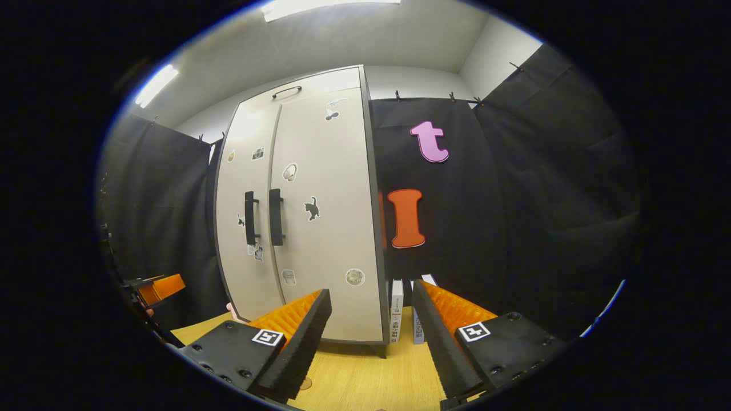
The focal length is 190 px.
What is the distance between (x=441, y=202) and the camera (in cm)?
84.0

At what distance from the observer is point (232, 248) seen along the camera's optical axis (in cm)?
46.9

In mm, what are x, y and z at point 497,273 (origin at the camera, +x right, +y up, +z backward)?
(720, -399, -767)

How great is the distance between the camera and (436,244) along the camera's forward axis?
2.731 ft

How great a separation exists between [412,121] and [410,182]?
41.4cm

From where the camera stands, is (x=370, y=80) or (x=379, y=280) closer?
(x=379, y=280)

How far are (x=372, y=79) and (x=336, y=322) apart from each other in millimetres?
1950

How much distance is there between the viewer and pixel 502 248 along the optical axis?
0.771 metres

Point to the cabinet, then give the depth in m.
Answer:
[302,229], 0.431 m

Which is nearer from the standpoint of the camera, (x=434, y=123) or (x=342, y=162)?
(x=342, y=162)

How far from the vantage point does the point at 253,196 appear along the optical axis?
43.7 centimetres

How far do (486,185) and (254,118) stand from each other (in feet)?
3.640

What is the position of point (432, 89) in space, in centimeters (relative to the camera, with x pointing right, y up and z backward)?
(60.4, 124.9, -125.8)

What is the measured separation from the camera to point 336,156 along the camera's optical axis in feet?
1.421

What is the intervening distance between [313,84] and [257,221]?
0.549 metres

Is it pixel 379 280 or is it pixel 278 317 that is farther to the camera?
pixel 379 280

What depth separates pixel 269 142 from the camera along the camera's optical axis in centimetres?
47.0

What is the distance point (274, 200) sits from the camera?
1.397 ft
